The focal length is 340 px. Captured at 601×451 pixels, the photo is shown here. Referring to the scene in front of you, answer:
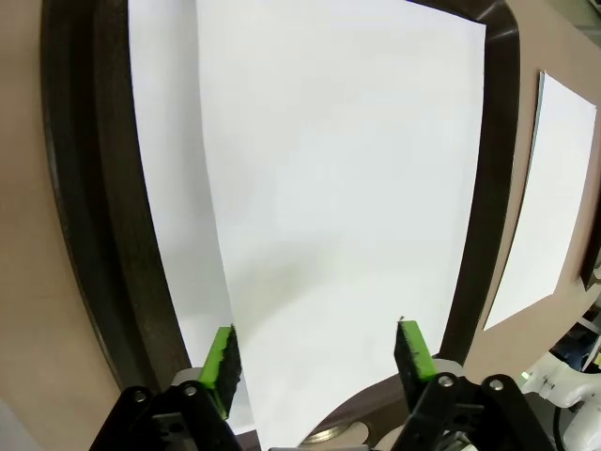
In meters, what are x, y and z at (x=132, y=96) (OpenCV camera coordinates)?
(-0.077, -0.065, 0.128)

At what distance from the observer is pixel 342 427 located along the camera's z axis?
11.71 inches

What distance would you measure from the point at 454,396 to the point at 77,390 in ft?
0.687

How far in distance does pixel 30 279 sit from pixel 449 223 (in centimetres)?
28.3

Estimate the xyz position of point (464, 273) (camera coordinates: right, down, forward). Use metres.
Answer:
(0.140, 0.028, 0.277)

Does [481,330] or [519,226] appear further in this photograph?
[481,330]

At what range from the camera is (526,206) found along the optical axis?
30.7cm

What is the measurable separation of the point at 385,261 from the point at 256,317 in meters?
0.097

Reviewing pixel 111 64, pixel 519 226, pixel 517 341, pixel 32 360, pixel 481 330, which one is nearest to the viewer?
pixel 111 64

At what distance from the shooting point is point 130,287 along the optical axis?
160 millimetres

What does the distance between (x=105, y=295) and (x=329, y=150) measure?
0.143 m

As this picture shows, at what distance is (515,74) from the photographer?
0.646 ft

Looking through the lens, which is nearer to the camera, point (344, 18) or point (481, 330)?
point (344, 18)

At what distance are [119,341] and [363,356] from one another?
0.612 feet

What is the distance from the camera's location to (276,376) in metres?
0.230

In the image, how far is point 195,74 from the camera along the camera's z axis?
0.451 ft

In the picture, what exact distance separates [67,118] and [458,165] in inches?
9.79

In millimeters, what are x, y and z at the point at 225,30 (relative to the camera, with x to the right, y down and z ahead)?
(-38, -99, 134)

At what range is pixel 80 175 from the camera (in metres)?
0.127

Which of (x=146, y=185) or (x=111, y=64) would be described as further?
(x=146, y=185)

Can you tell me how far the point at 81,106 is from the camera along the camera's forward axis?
0.118 meters

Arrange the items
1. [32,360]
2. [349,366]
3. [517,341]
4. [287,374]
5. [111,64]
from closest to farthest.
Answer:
1. [111,64]
2. [32,360]
3. [287,374]
4. [349,366]
5. [517,341]

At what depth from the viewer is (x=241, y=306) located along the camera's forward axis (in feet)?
0.640
